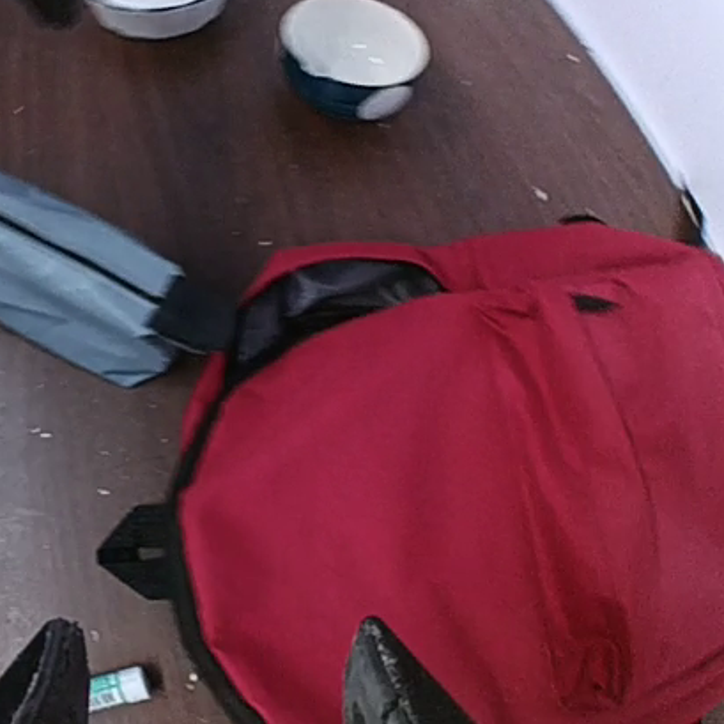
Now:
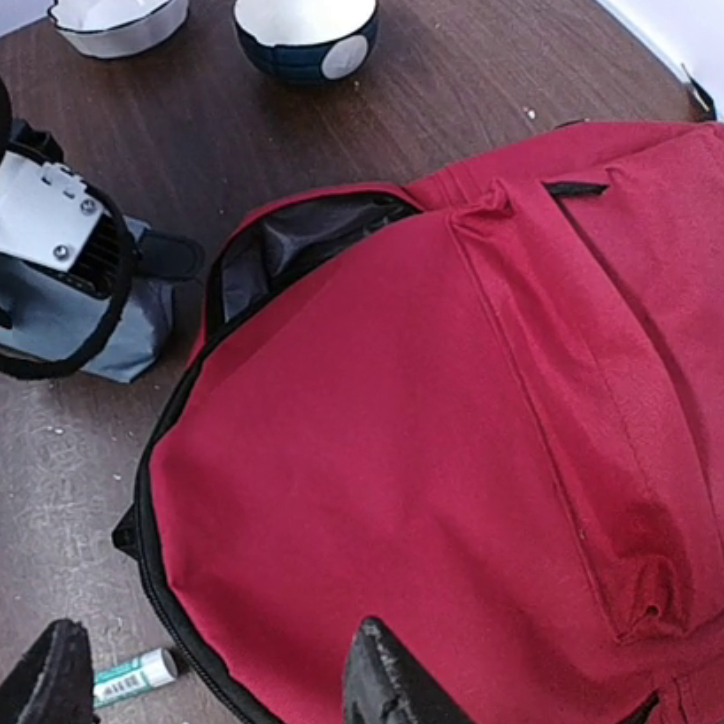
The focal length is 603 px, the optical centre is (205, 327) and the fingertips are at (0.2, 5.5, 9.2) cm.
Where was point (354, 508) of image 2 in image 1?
[363, 570]
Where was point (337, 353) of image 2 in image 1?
[361, 422]
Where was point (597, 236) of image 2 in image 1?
[601, 351]
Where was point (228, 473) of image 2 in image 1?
[255, 529]
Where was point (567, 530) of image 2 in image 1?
[535, 608]
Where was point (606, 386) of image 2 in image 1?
[589, 492]
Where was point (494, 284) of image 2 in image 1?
[507, 378]
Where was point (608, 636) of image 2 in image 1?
[553, 700]
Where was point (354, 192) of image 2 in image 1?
[388, 258]
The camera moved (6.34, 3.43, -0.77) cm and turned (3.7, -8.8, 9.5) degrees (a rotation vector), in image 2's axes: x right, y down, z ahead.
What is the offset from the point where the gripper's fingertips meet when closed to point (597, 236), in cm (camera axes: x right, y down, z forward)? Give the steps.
Same point in image 1: (601, 351)
Lens distortion: too large to triangulate
Depth ≈ 24.4 cm
Right of the camera ≈ 18.8 cm
Down from the camera ≈ -4.4 cm
From the fingertips = (right, down, depth) − fingertips = (18.8, -4.4, 24.4) − (0.2, 5.5, 9.2) = (18.6, -9.9, 15.2) cm
Would closing now pinch that exact spot? no
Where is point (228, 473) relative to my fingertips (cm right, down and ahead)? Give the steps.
Same point in image 1: (255, 529)
Lens distortion: small
Without the rotation = (255, 529) rotated by (-3.7, 8.8, -9.5) degrees = (390, 560)
Parallax in x = 390 − 228 = 162 px
Pixels from centre = 390 − 205 = 185 px
Depth = (focal length × move right − pixels from centre × move ahead) / parallax = (603 × 6.34 − 185 × (-0.77)) / 162 = (3823.02 − (-142.45)) / 162 = 3965.47 / 162 = 24.5 cm
Right of the camera ≈ 0.9 cm
Down from the camera ≈ 6.1 cm
From the fingertips = (right, down, depth) − fingertips = (0.9, 6.1, 24.5) − (0.2, 5.5, 9.2) = (0.7, 0.6, 15.3) cm
Would closing now pinch that exact spot? no
